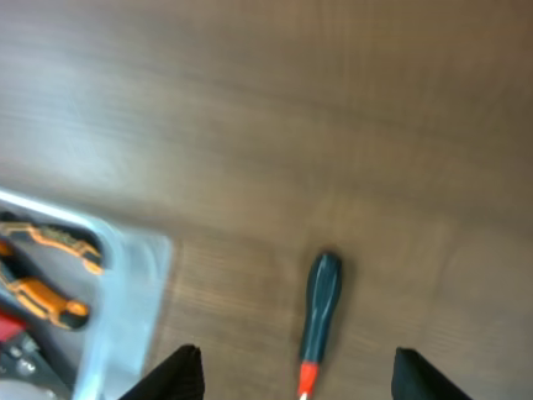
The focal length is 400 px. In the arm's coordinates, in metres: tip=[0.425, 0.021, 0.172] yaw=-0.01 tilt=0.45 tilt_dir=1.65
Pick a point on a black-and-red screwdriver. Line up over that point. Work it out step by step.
Black-and-red screwdriver: at (325, 270)
Going straight down, the gripper lands at: (311, 275)
Error right in the picture ≈ 0.010 m
Error up in the picture ≈ 0.003 m
Picture right, in the arm's axes = (cos(yaw), sin(yaw)) = (cos(-0.01), sin(-0.01)) = (1.000, -0.010)
Picture up, in the arm's axes = (-sin(yaw), cos(yaw)) = (0.010, 1.000)
Move = error right × picture right + error up × picture up = 0.010 × (1.000, -0.010) + 0.003 × (0.010, 1.000) = (0.010, 0.003) m
Target = tip + move = (0.425, 0.021) + (0.010, 0.003) = (0.435, 0.024) m
Length of the move = √(0.010² + 0.003²) = 0.010 m
Lined up before moving (within 0.02 m)? 0.010 < 0.02, so yes
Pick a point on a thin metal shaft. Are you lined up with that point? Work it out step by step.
Thin metal shaft: at (304, 398)
Going straight down, the gripper lands at: (311, 275)
Error right in the picture ≈ -0.004 m
Error up in the picture ≈ -0.087 m
Picture right, in the arm's axes = (cos(yaw), sin(yaw)) = (cos(-0.01), sin(-0.01)) = (1.000, -0.010)
Picture up, in the arm's axes = (-sin(yaw), cos(yaw)) = (0.010, 1.000)
Move = error right × picture right + error up × picture up = -0.004 × (1.000, -0.010) + (-0.087) × (0.010, 1.000) = (-0.005, -0.087) m
Target = tip + move = (0.425, 0.021) + (-0.005, -0.087) = (0.420, -0.066) m
Length of the move = √((-0.005)² + (-0.087)²) = 0.087 m
Lined up (within 0.02 m)? 0.087 ≥ 0.02, so no
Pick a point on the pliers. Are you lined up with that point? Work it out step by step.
Pliers: at (8, 358)
Going straight down, the gripper lands at: (311, 275)
Error right in the picture ≈ -0.212 m
Error up in the picture ≈ -0.062 m
Picture right, in the arm's axes = (cos(yaw), sin(yaw)) = (cos(-0.01), sin(-0.01)) = (1.000, -0.010)
Picture up, in the arm's axes = (-sin(yaw), cos(yaw)) = (0.010, 1.000)
Move = error right × picture right + error up × picture up = -0.212 × (1.000, -0.010) + (-0.062) × (0.010, 1.000) = (-0.213, -0.060) m
Target = tip + move = (0.425, 0.021) + (-0.213, -0.060) = (0.212, -0.039) m
Length of the move = √((-0.213)² + (-0.060)²) = 0.221 m
Lined up (within 0.02 m)? 0.221 ≥ 0.02, so no
